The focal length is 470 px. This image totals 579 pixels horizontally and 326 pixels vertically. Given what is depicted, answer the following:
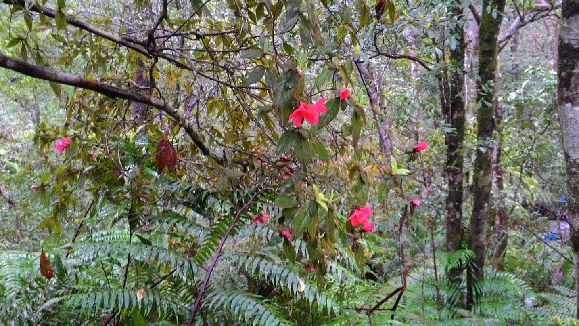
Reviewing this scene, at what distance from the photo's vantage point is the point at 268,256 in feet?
7.39

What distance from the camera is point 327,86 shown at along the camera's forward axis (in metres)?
3.56

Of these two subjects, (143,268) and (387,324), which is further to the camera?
(143,268)

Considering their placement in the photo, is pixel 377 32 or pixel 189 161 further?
pixel 377 32

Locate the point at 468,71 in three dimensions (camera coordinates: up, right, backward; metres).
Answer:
(0.61, 1.20, -3.17)

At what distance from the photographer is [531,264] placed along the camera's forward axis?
17.0 feet

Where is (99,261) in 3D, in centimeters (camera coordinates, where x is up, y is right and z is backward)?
(-49, -94, -237)

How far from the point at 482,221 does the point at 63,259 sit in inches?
105

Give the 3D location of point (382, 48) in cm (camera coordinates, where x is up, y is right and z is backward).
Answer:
(86, 70, -356)

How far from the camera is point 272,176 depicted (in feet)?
7.87

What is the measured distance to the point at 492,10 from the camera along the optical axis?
116 inches

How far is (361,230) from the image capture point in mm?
1723

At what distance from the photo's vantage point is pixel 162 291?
216 cm

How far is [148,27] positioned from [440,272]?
3.00 meters

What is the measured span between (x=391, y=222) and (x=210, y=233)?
7.52ft

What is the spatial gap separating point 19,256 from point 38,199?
2.79 feet

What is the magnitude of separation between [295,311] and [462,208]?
186 cm

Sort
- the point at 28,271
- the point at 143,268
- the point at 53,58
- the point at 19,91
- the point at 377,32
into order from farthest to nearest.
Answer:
the point at 19,91 → the point at 53,58 → the point at 377,32 → the point at 28,271 → the point at 143,268

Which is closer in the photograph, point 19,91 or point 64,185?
point 64,185

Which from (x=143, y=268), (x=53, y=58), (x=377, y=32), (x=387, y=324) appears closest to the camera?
(x=387, y=324)

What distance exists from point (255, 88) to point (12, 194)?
5.36m

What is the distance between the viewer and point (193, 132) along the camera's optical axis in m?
1.89

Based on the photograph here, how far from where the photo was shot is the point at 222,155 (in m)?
2.32
